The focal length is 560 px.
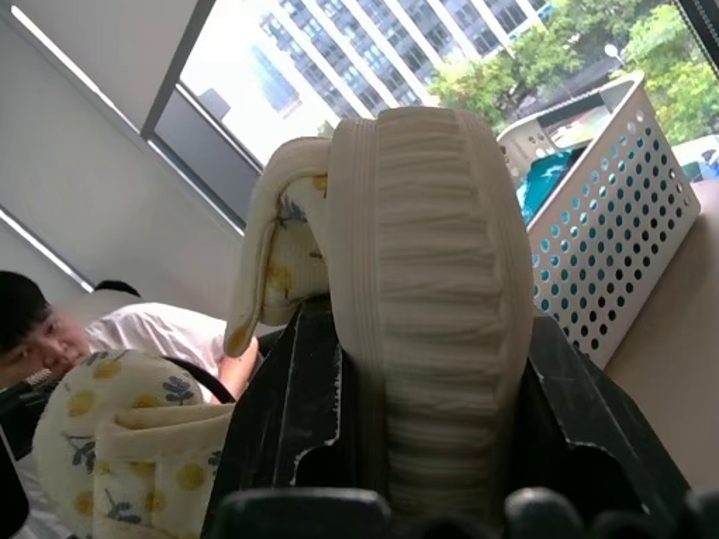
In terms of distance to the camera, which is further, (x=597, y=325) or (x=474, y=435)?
(x=597, y=325)

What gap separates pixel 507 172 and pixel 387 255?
0.068 ft

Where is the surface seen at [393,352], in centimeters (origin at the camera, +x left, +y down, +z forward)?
(-0.4, 1.0, 6.6)

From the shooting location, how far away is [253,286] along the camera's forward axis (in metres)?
0.089

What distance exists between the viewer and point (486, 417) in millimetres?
65

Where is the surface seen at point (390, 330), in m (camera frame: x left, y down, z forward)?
(-0.004, 0.007, 0.066)

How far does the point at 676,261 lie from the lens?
512mm

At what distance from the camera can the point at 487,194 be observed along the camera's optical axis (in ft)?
0.230

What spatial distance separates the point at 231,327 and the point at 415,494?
41 millimetres

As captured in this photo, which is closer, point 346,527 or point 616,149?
point 346,527

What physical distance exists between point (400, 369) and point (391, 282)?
0.010 meters

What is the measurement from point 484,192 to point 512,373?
2.3cm

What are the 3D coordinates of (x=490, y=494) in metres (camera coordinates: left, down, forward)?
(-0.017, 0.029, 0.069)

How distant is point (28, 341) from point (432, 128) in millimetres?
1005

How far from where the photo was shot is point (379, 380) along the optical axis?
0.067 meters

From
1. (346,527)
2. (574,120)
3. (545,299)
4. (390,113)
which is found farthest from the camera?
(574,120)

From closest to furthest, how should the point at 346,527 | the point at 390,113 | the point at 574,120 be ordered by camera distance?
the point at 346,527 < the point at 390,113 < the point at 574,120

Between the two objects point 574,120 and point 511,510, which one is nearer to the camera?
point 511,510

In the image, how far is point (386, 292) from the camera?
66mm

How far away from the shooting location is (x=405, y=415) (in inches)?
2.62

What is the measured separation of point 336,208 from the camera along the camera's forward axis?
0.071 metres

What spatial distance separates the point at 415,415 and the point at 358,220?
2.5 cm

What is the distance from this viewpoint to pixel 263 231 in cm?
8.6
